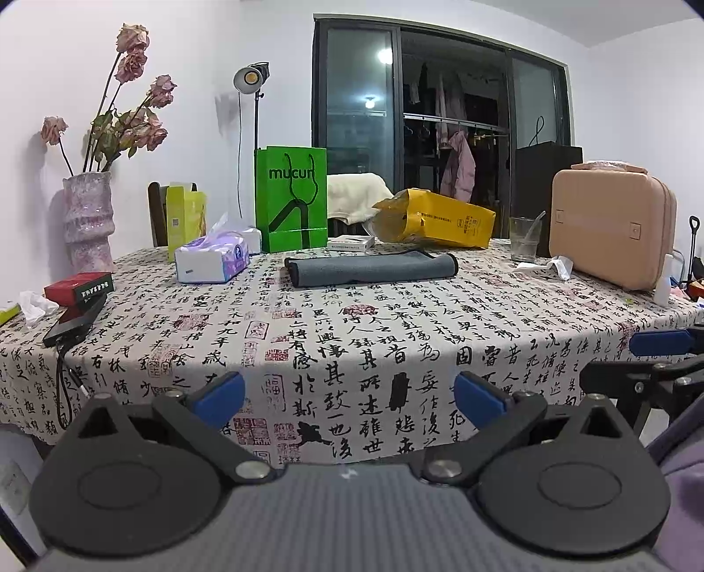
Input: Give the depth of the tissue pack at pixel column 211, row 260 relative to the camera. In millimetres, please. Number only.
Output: 515
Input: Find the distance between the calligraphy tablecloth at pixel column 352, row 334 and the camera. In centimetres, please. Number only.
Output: 34.6
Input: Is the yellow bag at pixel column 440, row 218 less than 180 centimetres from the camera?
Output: Yes.
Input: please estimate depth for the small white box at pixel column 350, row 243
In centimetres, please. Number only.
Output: 81.4
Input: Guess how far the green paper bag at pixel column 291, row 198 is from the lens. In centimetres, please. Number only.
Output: 80.1
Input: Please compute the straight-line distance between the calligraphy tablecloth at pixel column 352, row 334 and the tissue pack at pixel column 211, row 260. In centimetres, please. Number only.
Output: 30.5
